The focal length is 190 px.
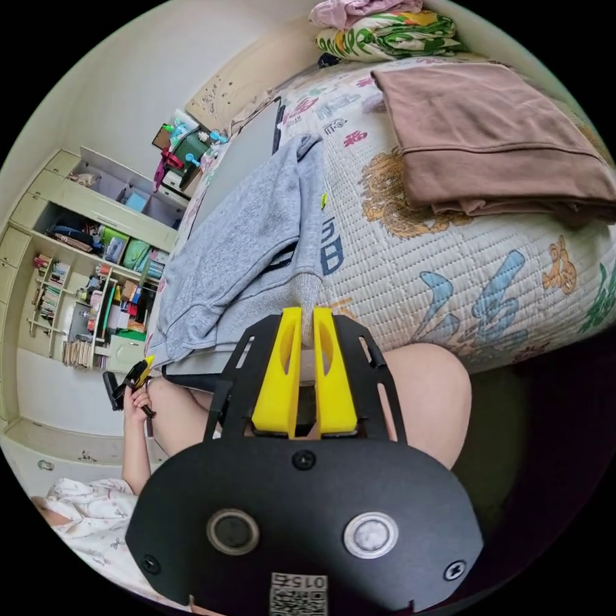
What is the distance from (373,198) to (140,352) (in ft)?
9.702

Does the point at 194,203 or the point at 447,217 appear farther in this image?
the point at 194,203

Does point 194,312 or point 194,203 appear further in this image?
point 194,203

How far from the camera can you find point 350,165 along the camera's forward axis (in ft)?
0.958

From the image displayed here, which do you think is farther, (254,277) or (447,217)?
(254,277)

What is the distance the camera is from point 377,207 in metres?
0.238

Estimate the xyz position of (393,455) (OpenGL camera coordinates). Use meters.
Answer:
(0.025, -0.043, -0.043)

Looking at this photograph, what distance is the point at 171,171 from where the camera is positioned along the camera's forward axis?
180.7 cm

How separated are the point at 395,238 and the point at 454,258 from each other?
7.4cm

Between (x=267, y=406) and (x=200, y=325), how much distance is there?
1.047 feet

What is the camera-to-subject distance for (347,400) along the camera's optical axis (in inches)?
2.59

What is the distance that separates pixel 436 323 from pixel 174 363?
2.012 feet

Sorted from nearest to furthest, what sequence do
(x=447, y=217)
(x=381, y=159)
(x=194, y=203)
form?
(x=447, y=217), (x=381, y=159), (x=194, y=203)

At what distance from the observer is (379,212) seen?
0.234 metres

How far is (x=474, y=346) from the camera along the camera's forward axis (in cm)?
18.0

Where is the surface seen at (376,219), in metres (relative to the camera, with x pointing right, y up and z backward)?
(0.092, 0.120, -0.234)

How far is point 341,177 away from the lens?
0.297 m

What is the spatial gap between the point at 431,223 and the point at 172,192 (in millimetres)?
3148

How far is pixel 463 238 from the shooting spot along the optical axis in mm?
169

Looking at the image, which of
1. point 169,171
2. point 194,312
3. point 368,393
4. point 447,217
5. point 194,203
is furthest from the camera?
point 169,171

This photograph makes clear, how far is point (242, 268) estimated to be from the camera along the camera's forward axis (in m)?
0.312

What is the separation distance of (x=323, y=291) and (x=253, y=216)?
0.701 ft

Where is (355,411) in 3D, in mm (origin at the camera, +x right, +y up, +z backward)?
(17, -37, -62)
